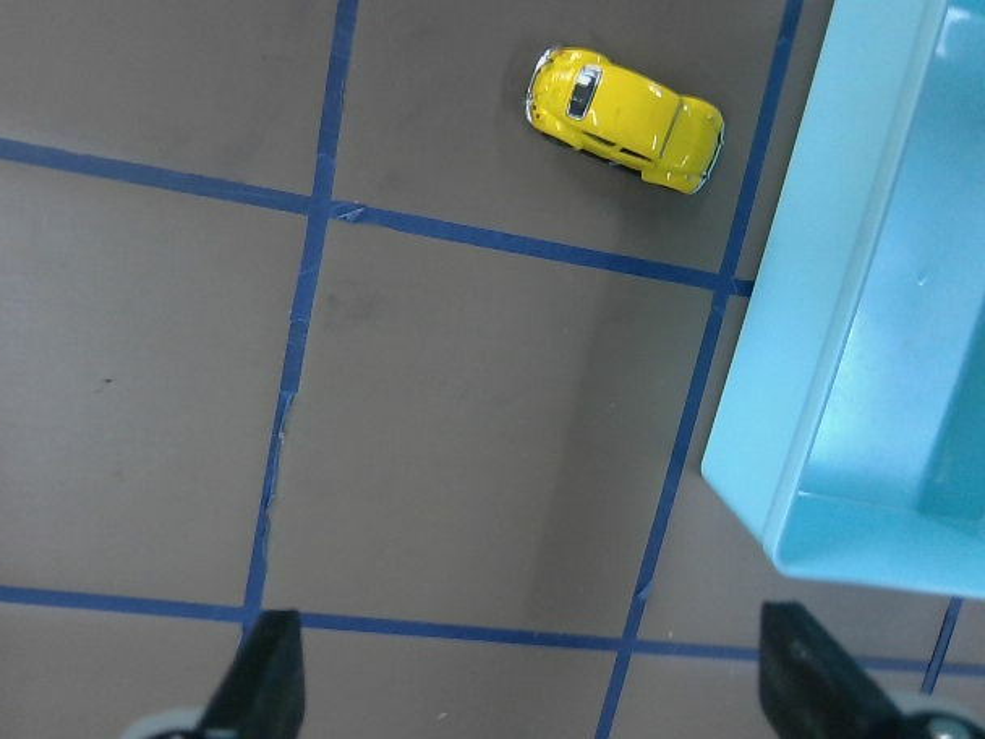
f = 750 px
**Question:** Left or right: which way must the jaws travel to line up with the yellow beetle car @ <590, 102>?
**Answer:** right

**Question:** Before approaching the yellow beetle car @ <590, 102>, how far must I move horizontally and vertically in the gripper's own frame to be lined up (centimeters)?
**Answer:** 4.7 right / 15.6 up

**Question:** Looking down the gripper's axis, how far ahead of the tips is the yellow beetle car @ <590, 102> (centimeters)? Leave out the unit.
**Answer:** 23.4

